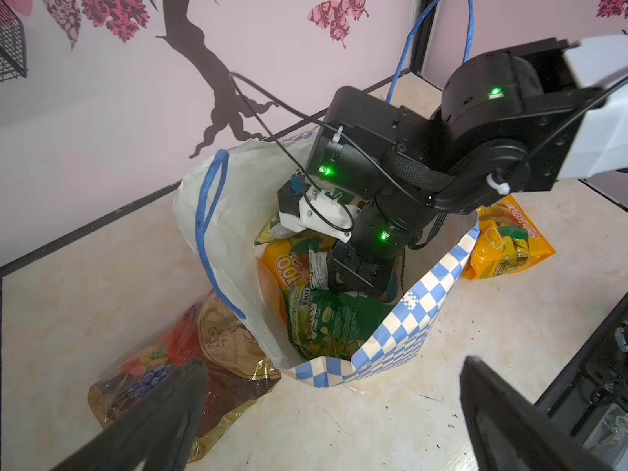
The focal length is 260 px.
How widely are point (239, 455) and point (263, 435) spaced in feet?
0.125

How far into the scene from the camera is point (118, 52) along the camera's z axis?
1.493 feet

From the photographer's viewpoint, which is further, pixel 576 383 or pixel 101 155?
pixel 101 155

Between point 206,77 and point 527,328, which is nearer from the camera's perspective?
point 527,328

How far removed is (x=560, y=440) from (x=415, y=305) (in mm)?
149

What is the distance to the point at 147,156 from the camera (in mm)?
594

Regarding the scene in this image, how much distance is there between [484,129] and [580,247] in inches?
21.30

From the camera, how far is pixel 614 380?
0.365m

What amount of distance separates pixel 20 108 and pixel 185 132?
0.246 meters

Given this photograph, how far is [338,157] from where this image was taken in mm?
196

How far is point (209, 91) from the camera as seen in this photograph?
0.579 metres

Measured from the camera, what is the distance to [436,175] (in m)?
0.177

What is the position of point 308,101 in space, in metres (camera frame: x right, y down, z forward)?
(-0.014, -0.355, 0.733)

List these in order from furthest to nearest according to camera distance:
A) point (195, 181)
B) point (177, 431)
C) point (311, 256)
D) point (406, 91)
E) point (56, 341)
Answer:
1. point (406, 91)
2. point (56, 341)
3. point (311, 256)
4. point (195, 181)
5. point (177, 431)

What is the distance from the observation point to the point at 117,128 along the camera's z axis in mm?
530

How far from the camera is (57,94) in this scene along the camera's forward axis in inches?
17.76

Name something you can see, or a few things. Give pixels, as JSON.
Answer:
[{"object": "dark brown-red packet", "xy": [192, 353]}]

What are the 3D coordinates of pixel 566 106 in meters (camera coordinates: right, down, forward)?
(0.134, -0.064, 0.130)
